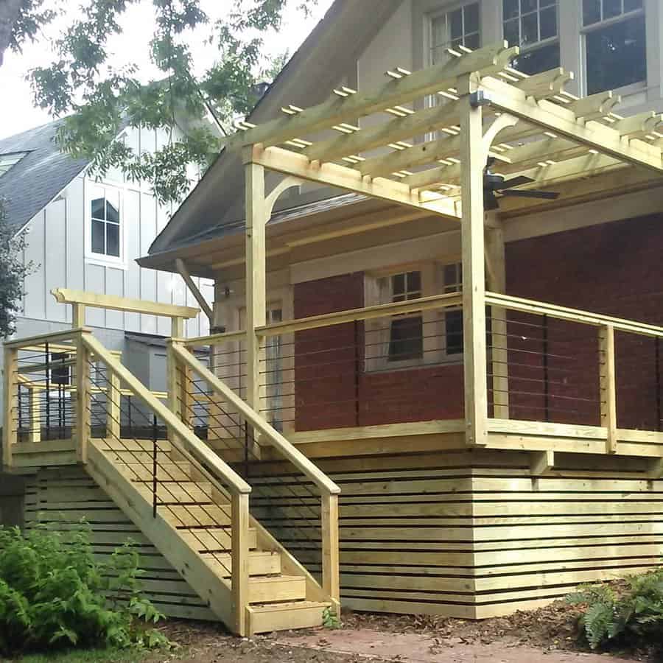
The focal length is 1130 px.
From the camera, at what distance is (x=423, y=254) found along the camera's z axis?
13.7 m

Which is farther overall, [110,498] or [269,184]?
[269,184]

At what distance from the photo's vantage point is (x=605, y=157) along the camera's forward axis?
11562mm

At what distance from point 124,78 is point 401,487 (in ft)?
47.6

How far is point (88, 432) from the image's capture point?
35.1 ft

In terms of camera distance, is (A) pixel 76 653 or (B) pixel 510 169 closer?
(A) pixel 76 653

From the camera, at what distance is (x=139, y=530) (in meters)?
10.0

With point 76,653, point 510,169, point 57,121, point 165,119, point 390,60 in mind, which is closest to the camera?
point 76,653

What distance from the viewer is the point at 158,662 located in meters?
7.55

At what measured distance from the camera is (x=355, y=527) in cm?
988

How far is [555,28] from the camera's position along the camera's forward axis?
42.4 feet

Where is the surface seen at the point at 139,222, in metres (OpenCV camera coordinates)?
(-4.04, -2.30, 23.83)

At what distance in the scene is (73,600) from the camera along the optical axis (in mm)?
7965

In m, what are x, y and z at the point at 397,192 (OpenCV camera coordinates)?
(0.72, -1.52, 12.41)

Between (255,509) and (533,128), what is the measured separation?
173 inches

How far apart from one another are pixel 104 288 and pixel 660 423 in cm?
1389

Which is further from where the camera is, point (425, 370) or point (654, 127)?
point (425, 370)

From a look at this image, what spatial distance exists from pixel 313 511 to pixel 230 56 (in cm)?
1427

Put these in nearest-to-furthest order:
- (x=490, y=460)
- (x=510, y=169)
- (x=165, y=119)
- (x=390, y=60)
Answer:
(x=490, y=460) < (x=510, y=169) < (x=390, y=60) < (x=165, y=119)

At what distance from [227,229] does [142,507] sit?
6.59 m

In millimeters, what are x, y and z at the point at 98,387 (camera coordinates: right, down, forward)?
(-2349, 568, 11398)

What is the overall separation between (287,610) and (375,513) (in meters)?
1.41

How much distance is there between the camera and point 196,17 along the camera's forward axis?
68.8ft
